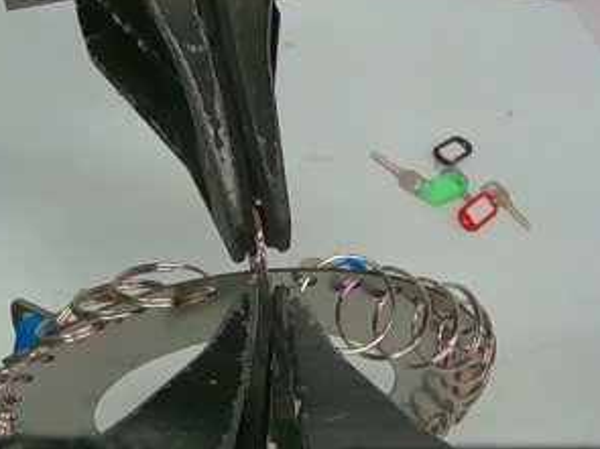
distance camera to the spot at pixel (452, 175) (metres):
0.681
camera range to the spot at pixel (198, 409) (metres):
0.088
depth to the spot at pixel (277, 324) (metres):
0.122
